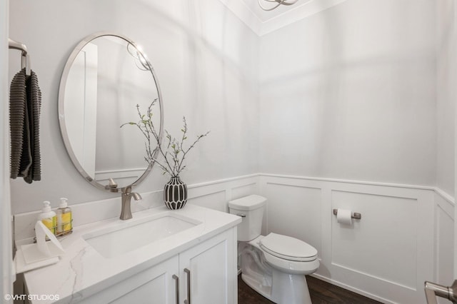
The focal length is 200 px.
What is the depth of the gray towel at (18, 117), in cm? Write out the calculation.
Edge pixels: (18, 72), (14, 178)
Physical size ≈ 30.3 cm
Apparent size = sqrt((18 - 14)^2 + (178 - 72)^2) = 106 px
Distance = focal length * physical size / apparent size = 200 * 30.3 / 106 = 57.2 cm
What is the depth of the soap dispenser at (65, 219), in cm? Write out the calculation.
Edge pixels: (64, 197), (64, 234)
Physical size ≈ 16.9 cm
Apparent size = 234 - 197 = 37 px
Distance = focal length * physical size / apparent size = 200 * 16.9 / 37 = 91.4 cm
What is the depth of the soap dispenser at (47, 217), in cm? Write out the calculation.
Edge pixels: (44, 201), (54, 234)
Physical size ≈ 15.1 cm
Apparent size = sqrt((54 - 44)^2 + (234 - 201)^2) = 34 px
Distance = focal length * physical size / apparent size = 200 * 15.1 / 34 = 88.8 cm
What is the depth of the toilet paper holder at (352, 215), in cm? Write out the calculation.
Edge pixels: (332, 211), (361, 216)
Physical size ≈ 25.5 cm
Apparent size = sqrt((361 - 332)^2 + (216 - 211)^2) = 29 px
Distance = focal length * physical size / apparent size = 200 * 25.5 / 29 = 175.9 cm
